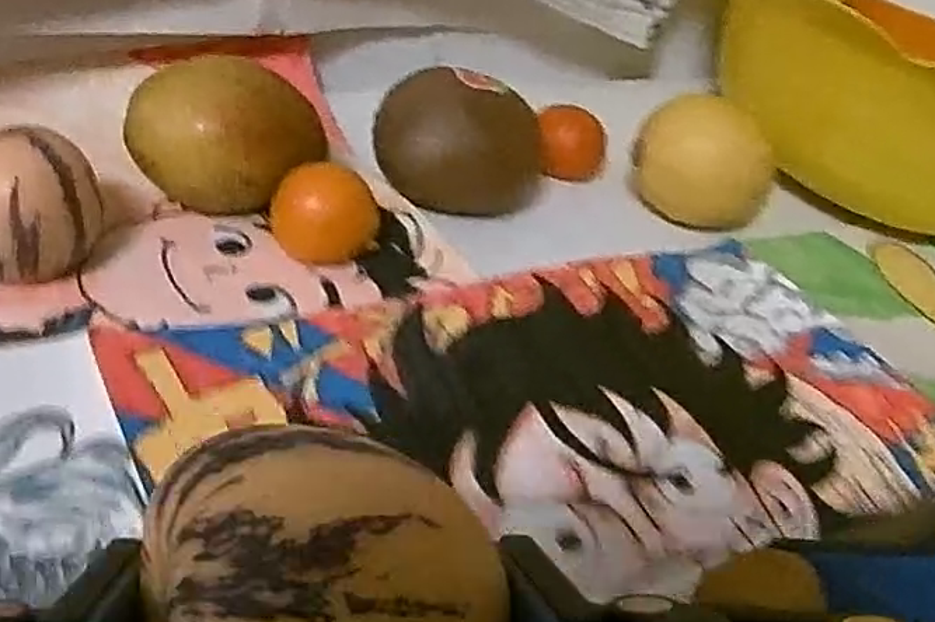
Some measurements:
If the wrist camera were aimed at the large brown fruit located at (452,139), which way should it pan to aim at the larger brown fruit located at (210,125), right or left?
left

From which side should air be blown at the larger brown fruit located at (210,125) to move it away from the photo's middle, right or left?
right

If fog creeps into the image from the top edge, which of the striped melon located at (327,607) or the large brown fruit located at (452,139) is swallowed first?
the large brown fruit

If a point cloud filter discards everything beyond a cutoff distance, which of the larger brown fruit located at (210,125) or the striped melon located at (327,607) could survive while the other is cut?
the striped melon

In a list sorted by decreasing x-coordinate, would an object exactly at the image centre come before or after the striped melon located at (327,607)?
before

